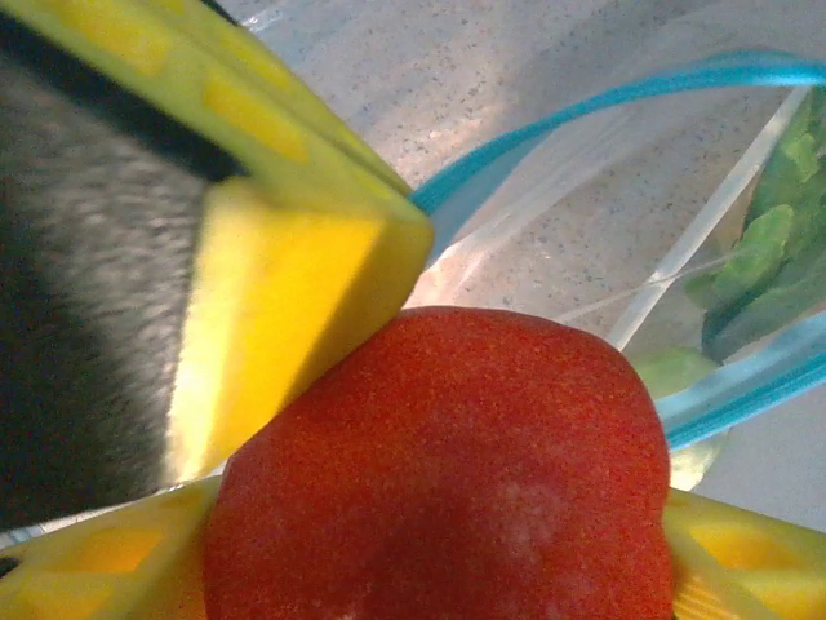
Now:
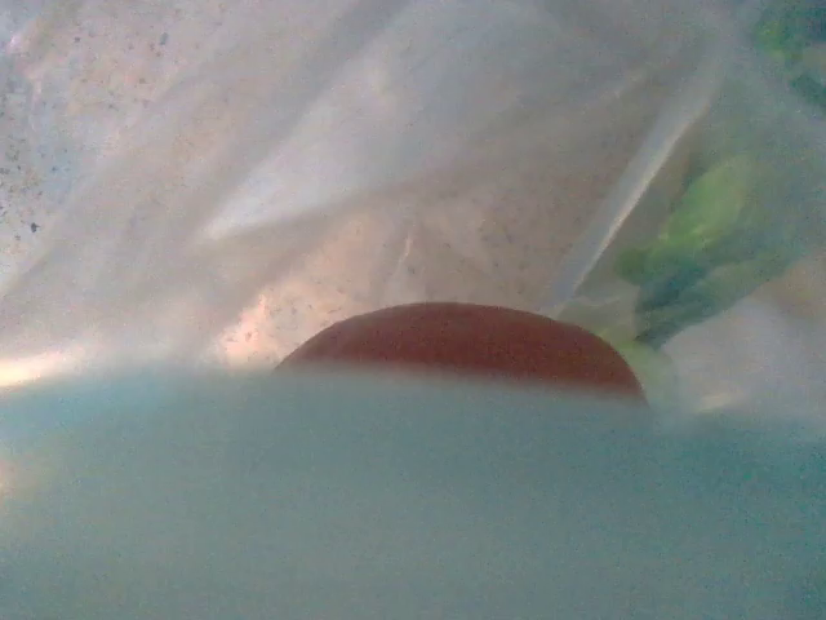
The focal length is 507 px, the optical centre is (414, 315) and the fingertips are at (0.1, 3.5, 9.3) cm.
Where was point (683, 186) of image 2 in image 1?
[743, 226]
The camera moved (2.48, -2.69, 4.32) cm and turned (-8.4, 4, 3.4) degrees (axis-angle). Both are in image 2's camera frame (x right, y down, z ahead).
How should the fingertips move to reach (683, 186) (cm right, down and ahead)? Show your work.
Match in image 1: (743, 226)
Lens distortion: small
Without the rotation = (743, 226) rotated by (8.4, -4, -3.4) degrees = (699, 134)
Disparity in y = 134 − 186 = -52 px
Pixels from centre = 134 − 315 = -181 px
Depth = (focal length × move down − pixels from centre × move ahead) ÷ disparity = (507 × (-2.69) − (-181) × 4.32) ÷ (-52) = (-1363.83 − (-781.92)) ÷ (-52) = -581.91 ÷ (-52) = 11.2 cm
Right of the camera = (x − centre x) × depth ÷ focal length = (683 − 414) × 11.2 ÷ 507 = 5.9 cm
Down from the camera = (y − centre y) × depth ÷ focal length = (186 − 315) × 11.2 ÷ 507 = -2.8 cm
Offset = (right, down, depth) − fingertips = (5.9, -2.8, 11.2) − (0.1, 3.5, 9.3) = (5.8, -6.3, 1.9) cm
Is that point where the fingertips would close? no
